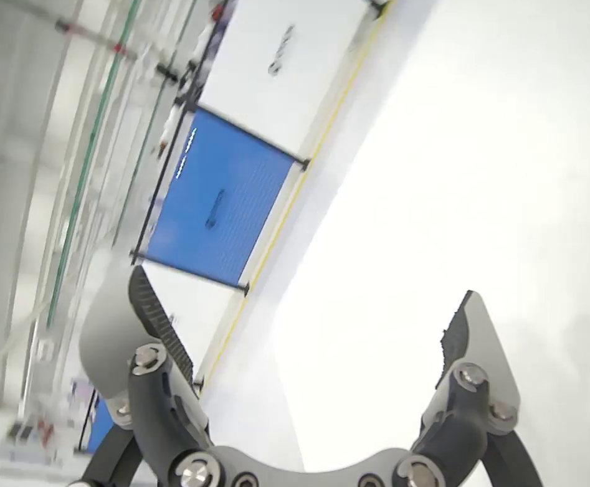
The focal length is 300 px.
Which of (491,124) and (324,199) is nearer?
(491,124)

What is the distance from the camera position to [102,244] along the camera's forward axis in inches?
189.51

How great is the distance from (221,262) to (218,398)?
129.1 centimetres

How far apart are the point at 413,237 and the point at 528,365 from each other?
0.518 feet

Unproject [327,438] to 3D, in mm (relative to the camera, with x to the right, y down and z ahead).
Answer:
(33, 202, 285)

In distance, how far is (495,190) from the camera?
0.23 metres

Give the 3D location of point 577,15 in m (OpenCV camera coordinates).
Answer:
(0.222, -0.183, 0.222)

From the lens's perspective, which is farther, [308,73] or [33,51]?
[33,51]

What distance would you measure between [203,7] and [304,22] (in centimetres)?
324.4

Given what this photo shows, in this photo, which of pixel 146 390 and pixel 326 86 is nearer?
pixel 146 390

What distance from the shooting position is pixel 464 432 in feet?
0.21

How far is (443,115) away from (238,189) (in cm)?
249.8

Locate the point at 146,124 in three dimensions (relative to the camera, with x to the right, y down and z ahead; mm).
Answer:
(-2296, -1834, 4844)

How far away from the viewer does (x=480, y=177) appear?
0.25 meters

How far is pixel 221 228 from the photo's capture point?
2.81 metres

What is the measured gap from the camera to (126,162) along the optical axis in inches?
195.87

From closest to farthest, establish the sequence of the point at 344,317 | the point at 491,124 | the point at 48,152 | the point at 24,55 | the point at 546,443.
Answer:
the point at 546,443 < the point at 491,124 < the point at 344,317 < the point at 24,55 < the point at 48,152

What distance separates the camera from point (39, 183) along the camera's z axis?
4847mm

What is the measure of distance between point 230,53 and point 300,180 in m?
1.07

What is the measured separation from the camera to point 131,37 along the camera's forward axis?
15.756ft

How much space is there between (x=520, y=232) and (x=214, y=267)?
289.9 cm

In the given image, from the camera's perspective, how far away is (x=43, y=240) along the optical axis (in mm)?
5007

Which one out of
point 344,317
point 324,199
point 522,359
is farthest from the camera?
point 324,199
